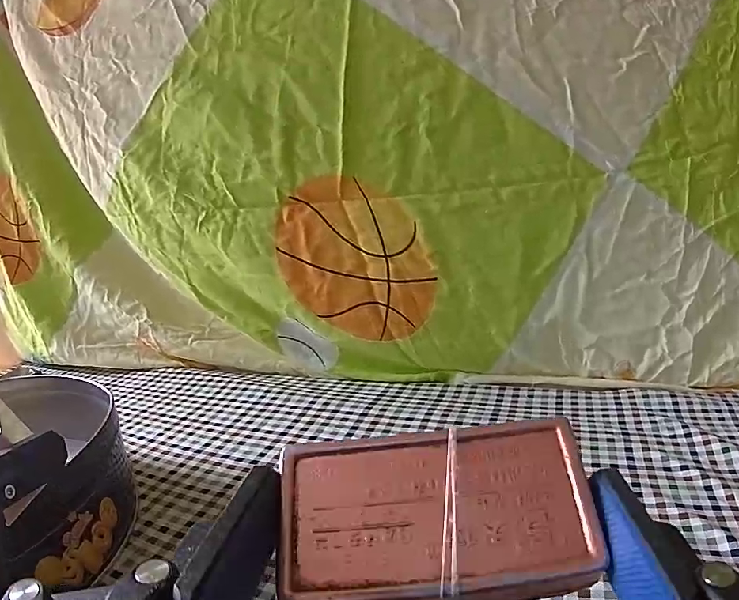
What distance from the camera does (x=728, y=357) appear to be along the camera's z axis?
37.7cm

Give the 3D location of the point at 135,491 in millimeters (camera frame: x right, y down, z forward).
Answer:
(-170, 129, 296)

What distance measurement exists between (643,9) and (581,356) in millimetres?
344

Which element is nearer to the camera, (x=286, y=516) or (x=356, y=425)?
(x=286, y=516)

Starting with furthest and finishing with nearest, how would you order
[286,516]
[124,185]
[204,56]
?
[124,185] > [204,56] > [286,516]

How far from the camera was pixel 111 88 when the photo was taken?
1.541ft

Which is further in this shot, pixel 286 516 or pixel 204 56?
pixel 204 56

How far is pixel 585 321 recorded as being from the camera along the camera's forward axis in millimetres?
415

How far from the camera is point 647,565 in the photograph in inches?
2.57

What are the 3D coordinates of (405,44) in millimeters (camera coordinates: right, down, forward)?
(26, -232, 397)

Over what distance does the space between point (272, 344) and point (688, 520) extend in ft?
1.391

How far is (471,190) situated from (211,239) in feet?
0.860

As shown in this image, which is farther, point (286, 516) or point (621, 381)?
point (621, 381)

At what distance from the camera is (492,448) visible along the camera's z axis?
0.107m

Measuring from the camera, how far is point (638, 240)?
0.384m

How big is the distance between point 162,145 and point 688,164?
1.700 feet

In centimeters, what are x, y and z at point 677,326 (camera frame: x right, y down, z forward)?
(28.7, 2.0, 38.9)

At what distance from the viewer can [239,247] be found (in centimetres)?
47.4

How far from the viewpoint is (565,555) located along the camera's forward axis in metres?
0.084

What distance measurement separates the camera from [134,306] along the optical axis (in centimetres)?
54.3

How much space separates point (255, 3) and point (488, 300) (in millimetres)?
378

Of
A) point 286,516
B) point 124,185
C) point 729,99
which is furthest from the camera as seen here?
point 124,185

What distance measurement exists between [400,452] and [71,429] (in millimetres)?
375
